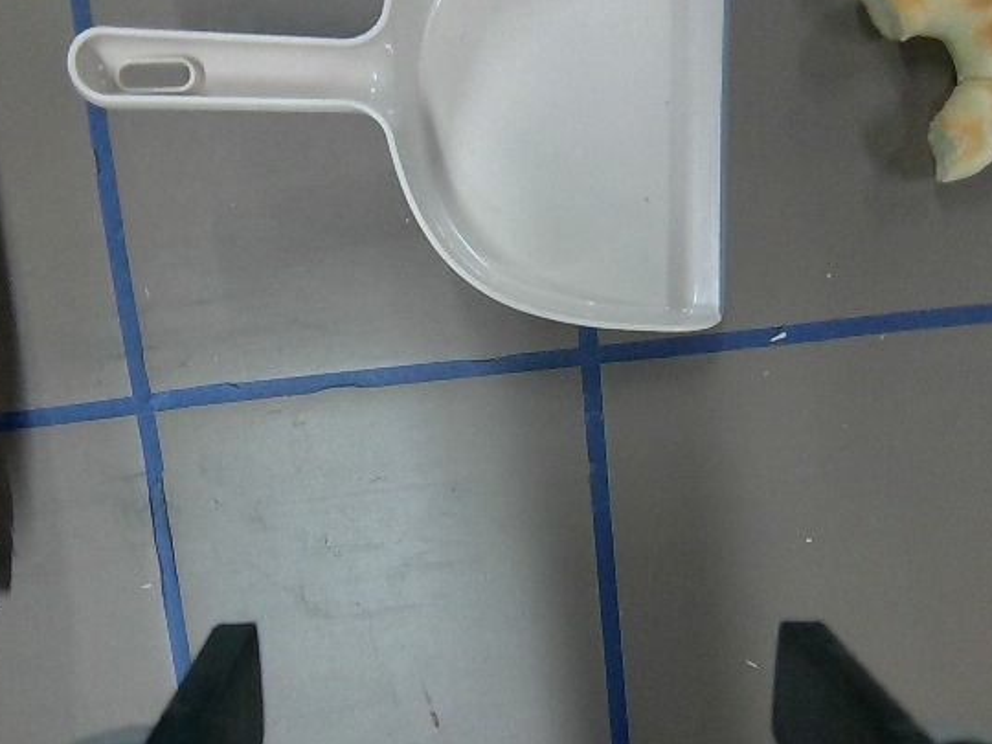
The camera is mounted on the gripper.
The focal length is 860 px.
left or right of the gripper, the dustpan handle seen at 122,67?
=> left
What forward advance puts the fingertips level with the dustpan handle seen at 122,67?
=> 22.3 cm
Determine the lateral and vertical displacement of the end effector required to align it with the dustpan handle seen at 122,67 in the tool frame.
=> left: 15.4 cm, then up: 14.1 cm
